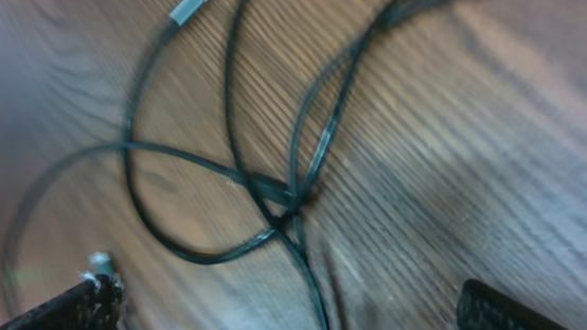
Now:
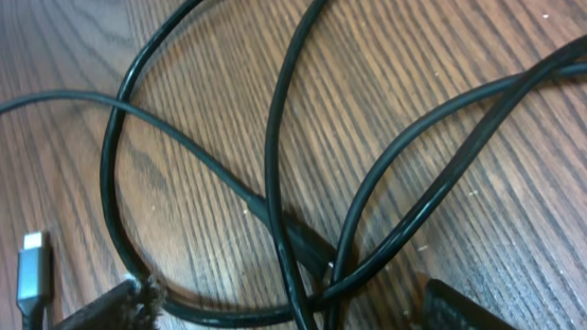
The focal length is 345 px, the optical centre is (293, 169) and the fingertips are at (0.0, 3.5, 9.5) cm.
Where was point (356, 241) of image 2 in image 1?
[301, 170]
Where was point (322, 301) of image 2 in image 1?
[286, 215]
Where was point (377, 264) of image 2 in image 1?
[314, 180]
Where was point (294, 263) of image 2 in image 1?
[260, 200]
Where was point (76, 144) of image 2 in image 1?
[106, 185]
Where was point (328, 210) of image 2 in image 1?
[282, 162]
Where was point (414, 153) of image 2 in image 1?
[322, 103]
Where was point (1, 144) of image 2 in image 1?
[55, 207]
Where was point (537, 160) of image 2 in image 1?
[400, 81]
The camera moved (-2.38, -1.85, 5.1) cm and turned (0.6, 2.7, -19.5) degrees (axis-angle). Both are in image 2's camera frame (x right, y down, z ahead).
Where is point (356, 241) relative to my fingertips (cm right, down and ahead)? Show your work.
Same point in image 1: (301, 170)
Lens distortion: small
Corrected for the turn = (301, 170) rotated by (-0.6, -2.7, 19.5) degrees = (284, 173)
Shift in x = 284 - 356 = -72 px
Pixels from centre = 284 - 293 = -9 px
Depth = (focal length * move right - pixels from centre * move ahead) / shift = (345 * (-2.38) - (-9) * 5.1) / (-72) = (-821.1 - (-45.9)) / (-72) = -775.2 / (-72) = 10.8 cm
Right of the camera = (x - centre x) * depth / focal length = (356 - 293) * 10.8 / 345 = 2.0 cm
Down from the camera = (y - centre y) * depth / focal length = (241 - 169) * 10.8 / 345 = 2.3 cm
From the fingertips = (right, down, depth) - fingertips = (2.0, 2.3, 10.8) - (0.0, 3.5, 9.5) = (2.0, -1.2, 1.3) cm
Is that point where the fingertips would close? no
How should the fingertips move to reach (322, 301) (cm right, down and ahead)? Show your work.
Same point in image 1: (286, 215)
Lens distortion: small
Corrected for the turn = (286, 215) rotated by (-0.6, -2.7, 19.5) degrees = (254, 211)
Shift in y = 211 - 301 = -90 px
Pixels from centre = 211 - 169 = 42 px
Depth = (focal length * move down - pixels from centre * move ahead) / shift = (345 * (-1.85) - 42 * 5.1) / (-90) = (-638.25 - 214.2) / (-90) = -852.45 / (-90) = 9.5 cm
Right of the camera = (x - centre x) * depth / focal length = (322 - 293) * 9.5 / 345 = 0.8 cm
Down from the camera = (y - centre y) * depth / focal length = (301 - 169) * 9.5 / 345 = 3.6 cm
From the fingertips = (right, down, depth) - fingertips = (0.8, 3.6, 9.5) - (0.0, 3.5, 9.5) = (0.8, 0.1, 0.0) cm
Is that point where the fingertips would close? yes
